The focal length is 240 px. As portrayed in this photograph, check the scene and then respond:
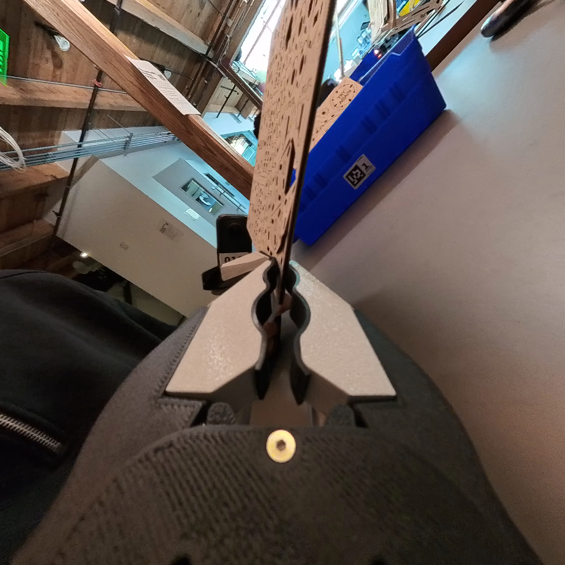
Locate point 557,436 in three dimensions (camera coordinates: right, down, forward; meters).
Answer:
(0.095, 0.053, 0.082)

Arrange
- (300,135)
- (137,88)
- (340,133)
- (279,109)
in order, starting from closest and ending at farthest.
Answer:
(300,135), (279,109), (340,133), (137,88)

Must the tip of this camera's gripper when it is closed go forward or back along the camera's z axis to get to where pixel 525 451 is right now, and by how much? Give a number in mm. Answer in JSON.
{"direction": "back", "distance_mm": 67}

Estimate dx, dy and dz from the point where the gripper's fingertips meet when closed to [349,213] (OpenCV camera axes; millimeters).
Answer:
(102, -92, 212)

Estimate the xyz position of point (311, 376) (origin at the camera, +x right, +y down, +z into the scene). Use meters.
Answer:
(0.008, 0.028, 0.069)

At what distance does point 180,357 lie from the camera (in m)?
0.074

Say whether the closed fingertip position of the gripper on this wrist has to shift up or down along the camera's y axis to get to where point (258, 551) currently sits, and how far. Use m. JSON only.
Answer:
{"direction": "down", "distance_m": 0.057}

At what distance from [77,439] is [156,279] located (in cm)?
506.0

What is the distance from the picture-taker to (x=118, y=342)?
30.9 centimetres

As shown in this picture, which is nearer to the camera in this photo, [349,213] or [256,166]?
[256,166]

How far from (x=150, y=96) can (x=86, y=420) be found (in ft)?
6.653

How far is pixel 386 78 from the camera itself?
0.295 metres

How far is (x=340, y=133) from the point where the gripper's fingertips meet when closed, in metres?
0.265

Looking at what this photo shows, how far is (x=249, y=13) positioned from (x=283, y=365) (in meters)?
6.874

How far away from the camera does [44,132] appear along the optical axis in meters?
3.222

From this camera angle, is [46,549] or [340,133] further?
[340,133]

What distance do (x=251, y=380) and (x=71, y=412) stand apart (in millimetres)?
248

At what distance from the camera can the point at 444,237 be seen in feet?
0.589

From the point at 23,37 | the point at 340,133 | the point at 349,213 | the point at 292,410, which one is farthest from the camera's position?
the point at 23,37

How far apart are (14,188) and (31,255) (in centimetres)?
191.7

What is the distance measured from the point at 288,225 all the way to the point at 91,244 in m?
5.702

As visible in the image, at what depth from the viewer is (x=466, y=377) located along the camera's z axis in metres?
0.113

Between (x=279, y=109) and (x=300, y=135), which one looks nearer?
(x=300, y=135)

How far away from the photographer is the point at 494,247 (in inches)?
5.61

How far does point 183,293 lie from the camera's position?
188.66 inches

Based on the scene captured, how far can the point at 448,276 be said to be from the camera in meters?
0.155

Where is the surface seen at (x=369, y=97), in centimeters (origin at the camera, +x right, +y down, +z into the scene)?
(11.2, -23.7, 30.4)
